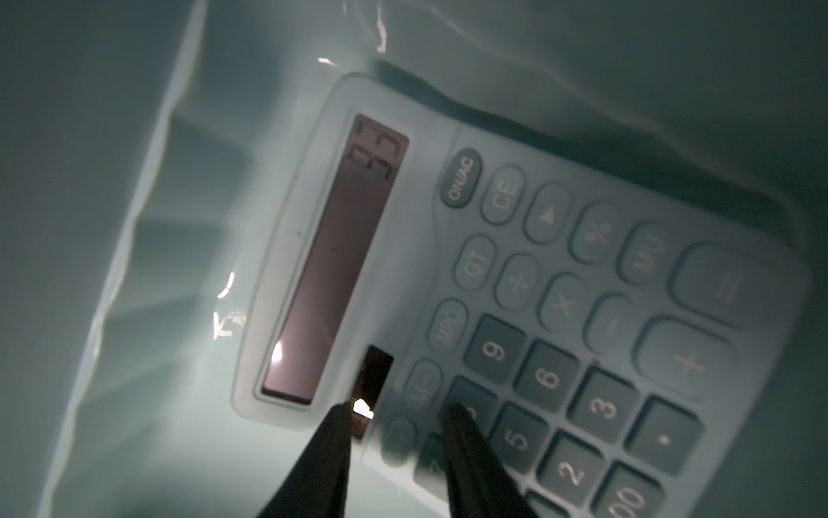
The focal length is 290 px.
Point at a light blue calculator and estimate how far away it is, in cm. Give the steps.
Location: (559, 278)
Opposite edges: (270, 244), (740, 427)
Span in the image = sqrt((740 - 270)^2 + (427 - 244)^2) = 504 px
Physical span: about 14.1 cm
Depth = focal length * physical span / span in the image = 290 * 14.1 / 504 = 8.1 cm
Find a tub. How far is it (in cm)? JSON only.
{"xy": [111, 178], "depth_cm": 7.2}
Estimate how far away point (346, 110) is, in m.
0.090
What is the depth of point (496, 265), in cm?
9.1
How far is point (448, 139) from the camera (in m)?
0.093
